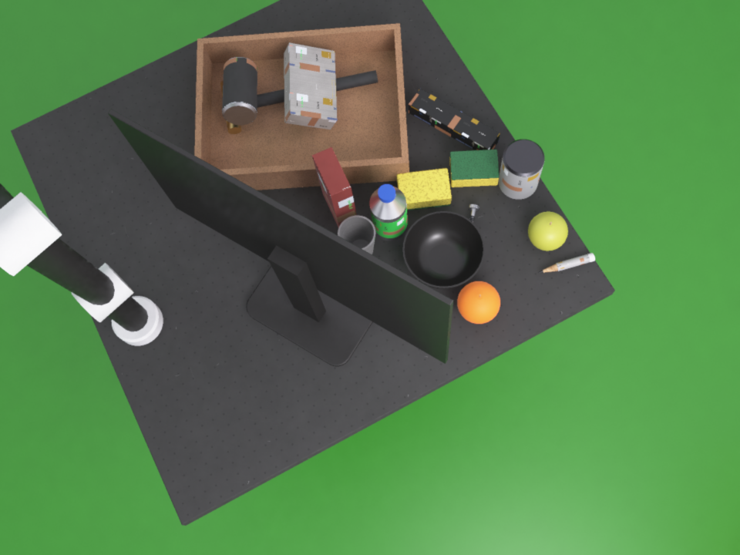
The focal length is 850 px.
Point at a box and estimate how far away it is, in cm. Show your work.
Position in the image: (310, 86)
Opposite edges: (309, 46), (310, 126)
Span in the image = sqrt((310 - 309)^2 + (126 - 46)^2) = 80 px
Physical span ≈ 16.4 cm
Distance from the camera = focal length * physical span / span in the image = 850 * 16.4 / 80 = 174.2 cm
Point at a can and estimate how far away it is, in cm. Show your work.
Position in the image: (521, 169)
Opposite edges: (501, 165), (541, 173)
Span in the image = sqrt((541 - 501)^2 + (173 - 165)^2) = 41 px
Physical span ≈ 7.0 cm
Distance from the camera = focal length * physical span / span in the image = 850 * 7.0 / 41 = 145.1 cm
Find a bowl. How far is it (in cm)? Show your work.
Position in the image: (443, 250)
Opposite edges: (415, 221), (471, 277)
Span in the image = sqrt((471 - 415)^2 + (277 - 221)^2) = 79 px
Physical span ≈ 14.3 cm
Distance from the camera = focal length * physical span / span in the image = 850 * 14.3 / 79 = 153.9 cm
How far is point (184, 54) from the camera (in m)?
1.76
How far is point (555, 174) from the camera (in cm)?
242.7
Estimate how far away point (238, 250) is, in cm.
161.4
